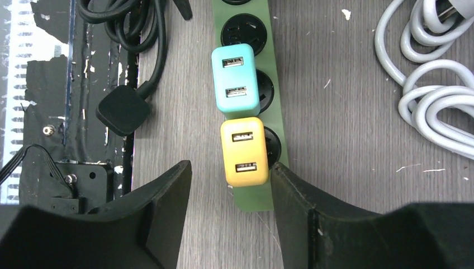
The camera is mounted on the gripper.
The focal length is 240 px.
Q: What's the remaining forward stroke to the yellow plug? A rough figure will do.
A: 0.01 meters
